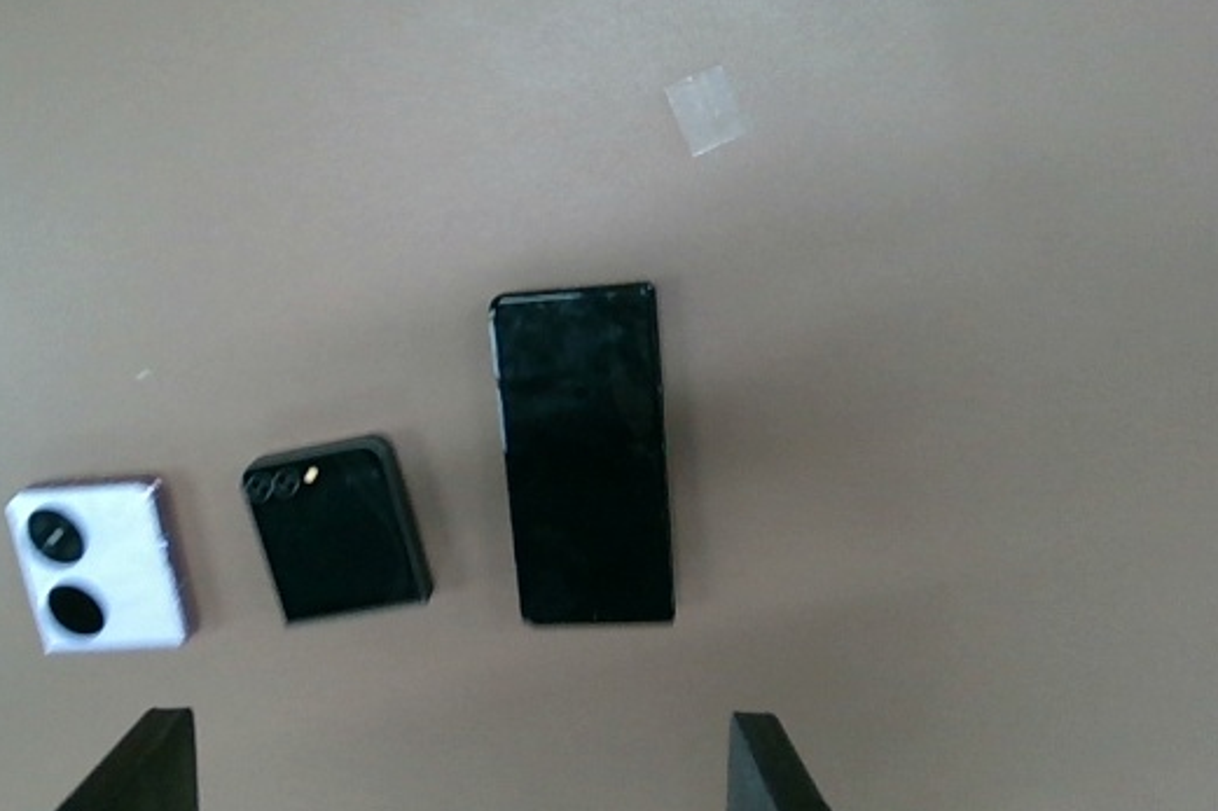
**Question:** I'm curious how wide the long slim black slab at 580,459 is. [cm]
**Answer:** 6.9

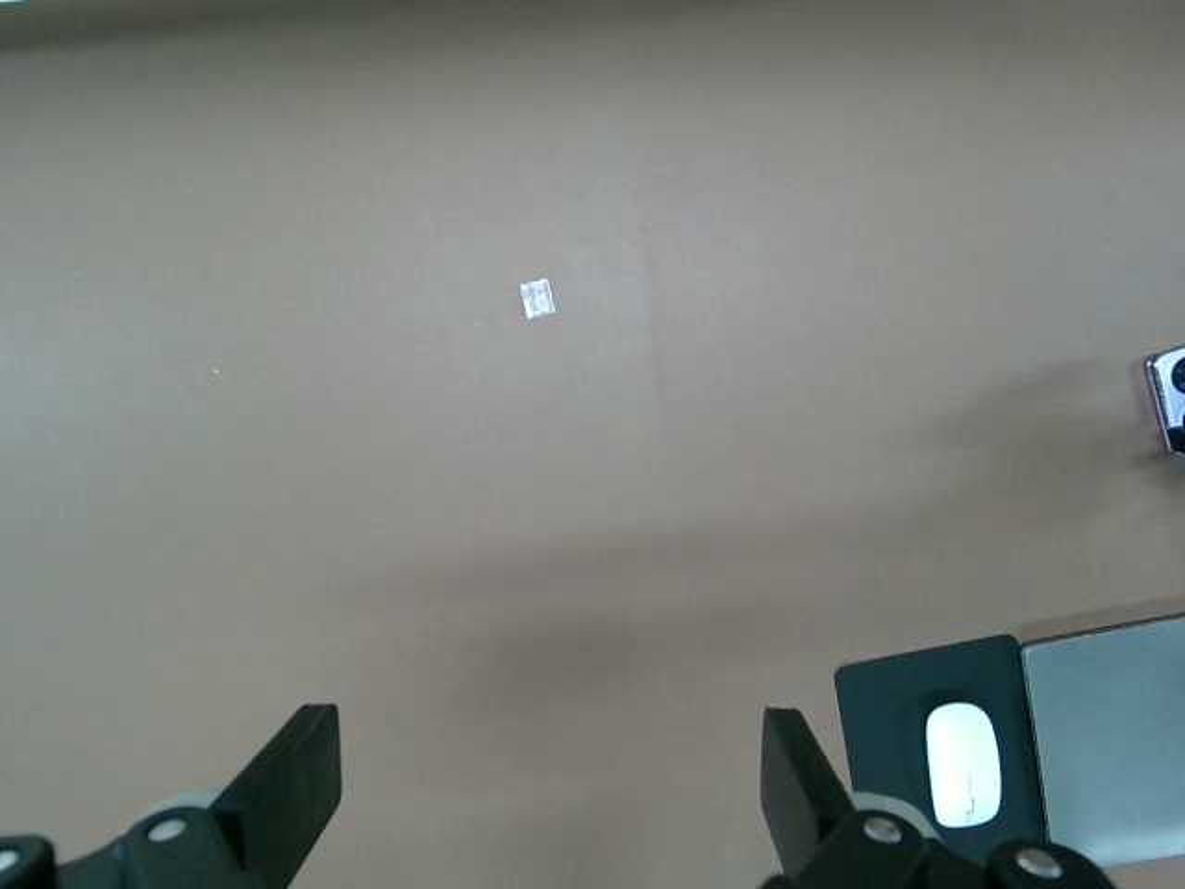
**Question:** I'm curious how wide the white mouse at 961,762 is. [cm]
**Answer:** 6.1

